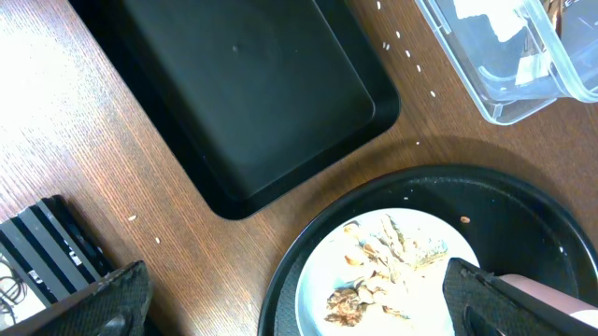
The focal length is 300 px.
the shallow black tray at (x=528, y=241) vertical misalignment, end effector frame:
136 mm down
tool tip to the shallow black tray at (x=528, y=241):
331 mm
